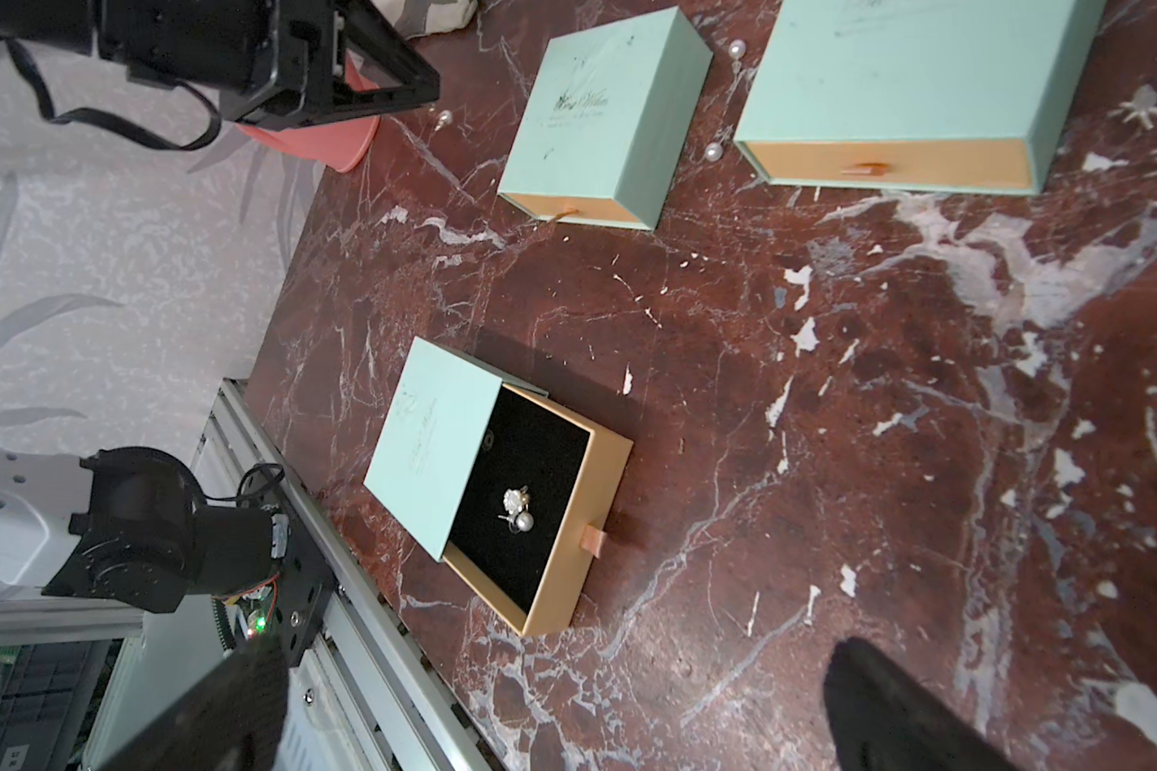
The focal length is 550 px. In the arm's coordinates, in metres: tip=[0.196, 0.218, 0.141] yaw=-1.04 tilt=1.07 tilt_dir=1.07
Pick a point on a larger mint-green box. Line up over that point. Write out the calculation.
Larger mint-green box: at (929, 2)
Spot straight below the gripper: (823, 627)
Offset right in the picture ≈ 0.077 m
Offset up in the picture ≈ 0.174 m
Picture right, in the arm's axes = (cos(yaw), sin(yaw)) = (cos(-1.04), sin(-1.04)) = (0.506, -0.862)
Picture up, in the arm's axes = (-sin(yaw), cos(yaw)) = (0.862, 0.506)
Move = offset right × picture right + offset up × picture up = 0.077 × (0.506, -0.862) + 0.174 × (0.862, 0.506) = (0.189, 0.022) m
Goal = tip + move = (0.196, 0.218) + (0.189, 0.022) = (0.385, 0.240) m
Distance to move = √(0.189² + 0.022²) = 0.190 m
Lined up to begin with (within 0.02 m)? 0.190 ≥ 0.02, so no
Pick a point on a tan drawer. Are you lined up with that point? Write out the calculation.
Tan drawer: at (599, 464)
Spot straight below the gripper: (823, 627)
Offset right in the picture ≈ -0.075 m
Offset up in the picture ≈ 0.058 m
Picture right, in the arm's axes = (cos(yaw), sin(yaw)) = (cos(-1.04), sin(-1.04)) = (0.506, -0.862)
Picture up, in the arm's axes = (-sin(yaw), cos(yaw)) = (0.862, 0.506)
Move = offset right × picture right + offset up × picture up = -0.075 × (0.506, -0.862) + 0.058 × (0.862, 0.506) = (0.012, 0.094) m
Goal = tip + move = (0.196, 0.218) + (0.012, 0.094) = (0.208, 0.312) m
Distance to move = √(0.012² + 0.094²) = 0.095 m
Lined up (within 0.02 m)? 0.095 ≥ 0.02, so no
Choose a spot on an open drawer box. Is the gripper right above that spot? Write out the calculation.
Open drawer box: at (435, 439)
Spot straight below the gripper: (823, 627)
Offset right in the picture ≈ -0.175 m
Offset up in the picture ≈ 0.081 m
Picture right, in the arm's axes = (cos(yaw), sin(yaw)) = (cos(-1.04), sin(-1.04)) = (0.506, -0.862)
Picture up, in the arm's axes = (-sin(yaw), cos(yaw)) = (0.862, 0.506)
Move = offset right × picture right + offset up × picture up = -0.175 × (0.506, -0.862) + 0.081 × (0.862, 0.506) = (-0.019, 0.192) m
Goal = tip + move = (0.196, 0.218) + (-0.019, 0.192) = (0.177, 0.410) m
Distance to move = √((-0.019)² + 0.192²) = 0.193 m
Lined up (within 0.02 m)? 0.193 ≥ 0.02, so no
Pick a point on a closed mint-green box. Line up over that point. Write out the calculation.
Closed mint-green box: at (603, 110)
Spot straight below the gripper: (823, 627)
Offset right in the picture ≈ -0.053 m
Offset up in the picture ≈ 0.216 m
Picture right, in the arm's axes = (cos(yaw), sin(yaw)) = (cos(-1.04), sin(-1.04)) = (0.506, -0.862)
Picture up, in the arm's axes = (-sin(yaw), cos(yaw)) = (0.862, 0.506)
Move = offset right × picture right + offset up × picture up = -0.053 × (0.506, -0.862) + 0.216 × (0.862, 0.506) = (0.159, 0.155) m
Goal = tip + move = (0.196, 0.218) + (0.159, 0.155) = (0.355, 0.373) m
Distance to move = √(0.159² + 0.155²) = 0.222 m
Lined up to begin with (within 0.02 m)? 0.222 ≥ 0.02, so no
